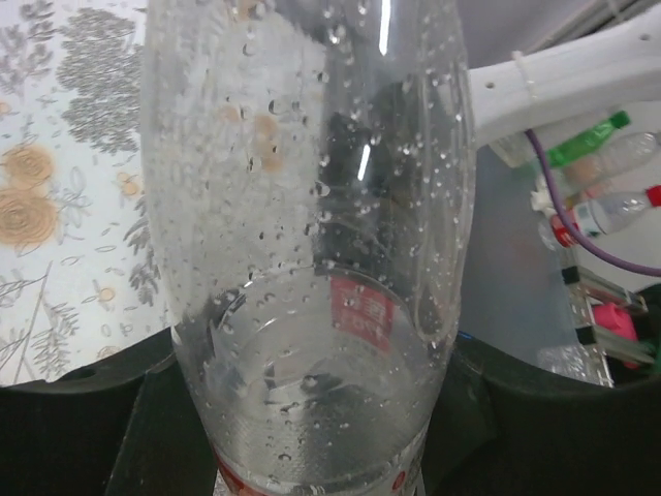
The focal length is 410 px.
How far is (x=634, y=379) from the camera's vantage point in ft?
2.55

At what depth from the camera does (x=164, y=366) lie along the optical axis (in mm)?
82

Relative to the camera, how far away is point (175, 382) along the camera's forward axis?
8.4 cm

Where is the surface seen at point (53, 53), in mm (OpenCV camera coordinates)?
(-221, -163, 328)

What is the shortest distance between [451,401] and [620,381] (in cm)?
88.2

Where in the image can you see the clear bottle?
[310,258]

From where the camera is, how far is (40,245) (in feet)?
0.89

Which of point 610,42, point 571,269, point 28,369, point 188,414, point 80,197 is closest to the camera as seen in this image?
point 188,414

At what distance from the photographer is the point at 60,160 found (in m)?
0.30

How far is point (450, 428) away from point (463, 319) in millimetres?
443

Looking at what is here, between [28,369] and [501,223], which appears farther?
[501,223]

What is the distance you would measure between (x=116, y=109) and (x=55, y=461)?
1.158 ft

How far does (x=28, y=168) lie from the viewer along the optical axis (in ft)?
0.94

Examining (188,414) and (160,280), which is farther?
(160,280)

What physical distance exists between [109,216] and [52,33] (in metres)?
0.17

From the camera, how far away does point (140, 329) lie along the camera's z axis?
288 millimetres

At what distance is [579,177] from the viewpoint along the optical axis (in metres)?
0.79

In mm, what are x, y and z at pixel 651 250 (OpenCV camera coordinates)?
(876, -3, 1066)
